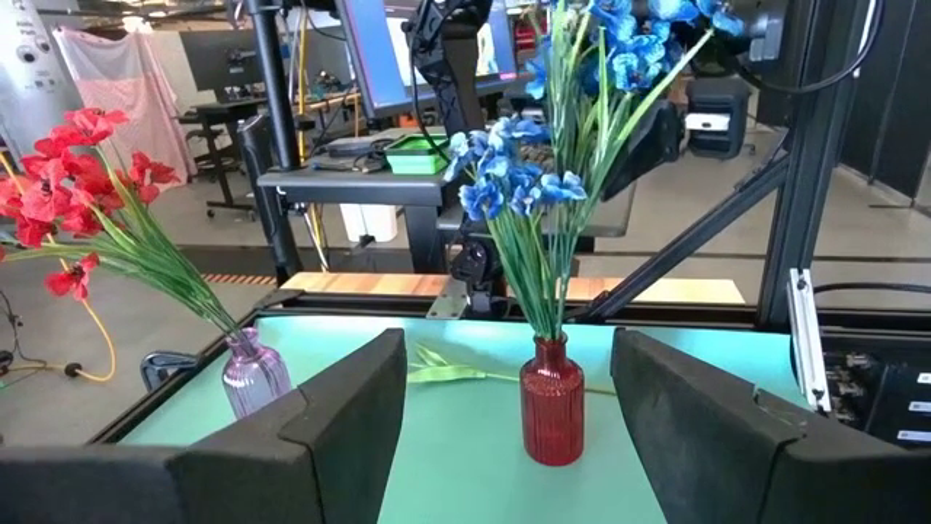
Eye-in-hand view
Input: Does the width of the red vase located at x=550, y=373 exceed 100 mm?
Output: no
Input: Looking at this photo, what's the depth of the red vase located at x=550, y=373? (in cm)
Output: 41.8 cm
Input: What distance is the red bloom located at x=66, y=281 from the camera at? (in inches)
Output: 12.3 in
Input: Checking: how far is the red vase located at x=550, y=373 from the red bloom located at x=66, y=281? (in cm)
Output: 36.9 cm
